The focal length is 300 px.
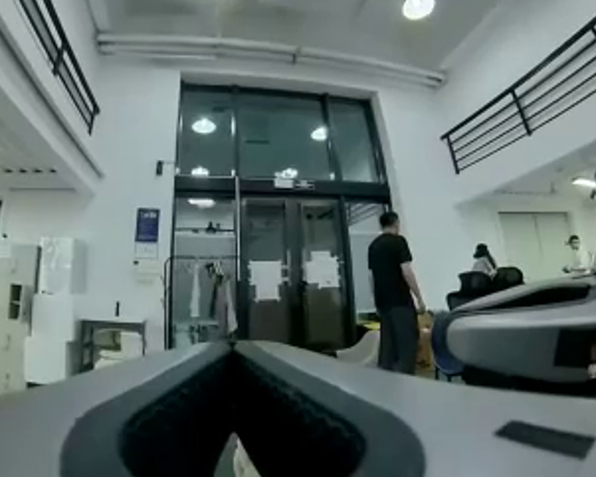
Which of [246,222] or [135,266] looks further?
[246,222]

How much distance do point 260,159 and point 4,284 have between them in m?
3.755

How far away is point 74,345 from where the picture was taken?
2560 mm

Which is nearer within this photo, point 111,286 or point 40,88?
point 40,88

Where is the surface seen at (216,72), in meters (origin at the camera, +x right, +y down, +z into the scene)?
(-1.179, -2.574, 4.022)

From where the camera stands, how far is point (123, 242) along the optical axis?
10.514 feet

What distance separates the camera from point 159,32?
3703 mm

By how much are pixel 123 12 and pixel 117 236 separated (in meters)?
3.790

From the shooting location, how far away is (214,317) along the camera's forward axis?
3.562m

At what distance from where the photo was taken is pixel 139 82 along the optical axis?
3.600 meters

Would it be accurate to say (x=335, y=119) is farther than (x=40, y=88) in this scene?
Yes

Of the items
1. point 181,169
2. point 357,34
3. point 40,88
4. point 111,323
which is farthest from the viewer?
point 357,34

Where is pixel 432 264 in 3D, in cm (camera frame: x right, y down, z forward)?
(205.3, 41.5, 456.9)

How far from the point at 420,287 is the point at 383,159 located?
2129 millimetres

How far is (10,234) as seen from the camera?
265.7 cm

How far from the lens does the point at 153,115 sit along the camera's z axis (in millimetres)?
3604

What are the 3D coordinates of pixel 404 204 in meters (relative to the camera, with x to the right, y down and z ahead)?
(1.650, -0.489, 4.597)

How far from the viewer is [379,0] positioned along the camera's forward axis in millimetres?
3890

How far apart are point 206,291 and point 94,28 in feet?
13.401

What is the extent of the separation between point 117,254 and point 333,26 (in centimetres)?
491.4

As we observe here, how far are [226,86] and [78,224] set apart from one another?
3.156 meters

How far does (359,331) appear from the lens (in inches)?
168.05

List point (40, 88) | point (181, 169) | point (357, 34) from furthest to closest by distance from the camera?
1. point (357, 34)
2. point (181, 169)
3. point (40, 88)
